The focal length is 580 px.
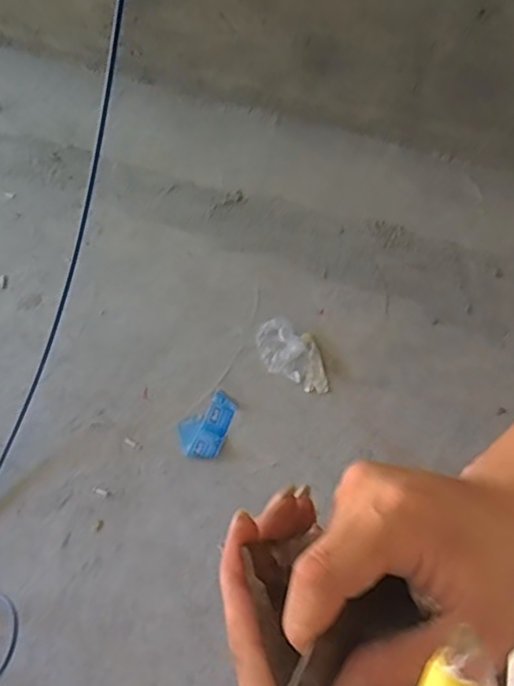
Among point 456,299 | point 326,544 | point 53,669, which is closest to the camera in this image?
point 326,544

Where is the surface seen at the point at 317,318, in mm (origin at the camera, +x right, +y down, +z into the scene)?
(157, -64, 1490)

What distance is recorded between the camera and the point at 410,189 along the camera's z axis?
162.5cm

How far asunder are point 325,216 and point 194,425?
0.670 meters

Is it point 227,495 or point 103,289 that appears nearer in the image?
point 227,495

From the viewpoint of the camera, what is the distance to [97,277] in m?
1.534

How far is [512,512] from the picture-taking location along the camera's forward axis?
25.1 cm

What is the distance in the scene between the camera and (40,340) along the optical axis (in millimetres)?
1503

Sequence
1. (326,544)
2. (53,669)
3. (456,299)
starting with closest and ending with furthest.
(326,544)
(53,669)
(456,299)

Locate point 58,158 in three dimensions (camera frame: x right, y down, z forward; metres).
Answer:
(-0.573, -0.533, 1.657)

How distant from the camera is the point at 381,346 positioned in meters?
1.446

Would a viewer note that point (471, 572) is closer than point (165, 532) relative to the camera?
Yes

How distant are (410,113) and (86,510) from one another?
1.298 metres

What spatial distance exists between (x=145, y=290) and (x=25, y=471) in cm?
52.8

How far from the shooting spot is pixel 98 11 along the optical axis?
1519 millimetres

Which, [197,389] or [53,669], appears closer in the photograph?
[53,669]

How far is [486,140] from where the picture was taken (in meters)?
1.536

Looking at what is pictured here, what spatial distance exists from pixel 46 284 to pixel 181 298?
0.369 meters

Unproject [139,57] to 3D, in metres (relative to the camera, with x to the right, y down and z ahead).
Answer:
(-0.333, -0.810, 1.611)

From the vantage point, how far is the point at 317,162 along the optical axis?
1.640 meters

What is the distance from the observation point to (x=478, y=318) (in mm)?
1497

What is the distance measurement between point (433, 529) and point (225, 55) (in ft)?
5.149

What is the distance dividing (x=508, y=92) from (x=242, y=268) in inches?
31.75
